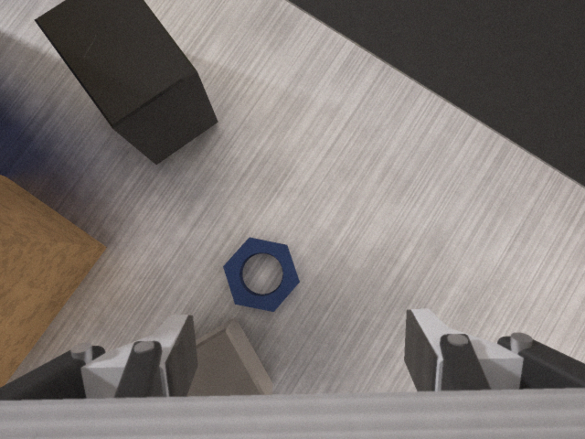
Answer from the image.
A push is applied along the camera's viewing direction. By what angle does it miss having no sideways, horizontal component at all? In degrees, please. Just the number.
7
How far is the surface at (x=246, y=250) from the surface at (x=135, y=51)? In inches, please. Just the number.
3.0
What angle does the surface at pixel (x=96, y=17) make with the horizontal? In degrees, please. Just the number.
0
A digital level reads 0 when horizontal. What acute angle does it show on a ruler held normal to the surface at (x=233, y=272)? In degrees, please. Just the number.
90
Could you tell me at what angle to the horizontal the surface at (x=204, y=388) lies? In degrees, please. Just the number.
0
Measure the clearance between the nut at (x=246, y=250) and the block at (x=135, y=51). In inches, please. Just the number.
1.9
